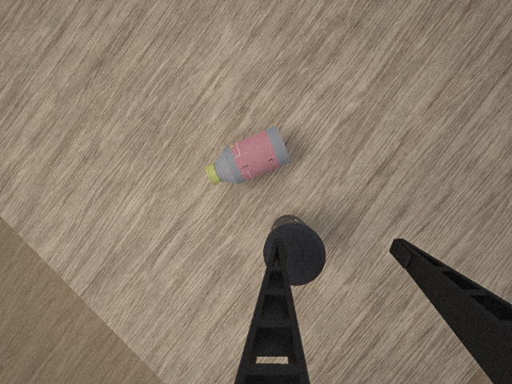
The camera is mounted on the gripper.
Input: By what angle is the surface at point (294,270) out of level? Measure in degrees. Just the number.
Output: 0
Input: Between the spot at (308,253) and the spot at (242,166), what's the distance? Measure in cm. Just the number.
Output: 14.1
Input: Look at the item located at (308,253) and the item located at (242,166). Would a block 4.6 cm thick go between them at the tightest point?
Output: Yes
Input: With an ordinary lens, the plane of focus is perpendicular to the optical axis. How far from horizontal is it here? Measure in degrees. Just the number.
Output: 8
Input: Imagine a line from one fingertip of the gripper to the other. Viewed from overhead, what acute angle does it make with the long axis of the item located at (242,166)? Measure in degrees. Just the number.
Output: 22
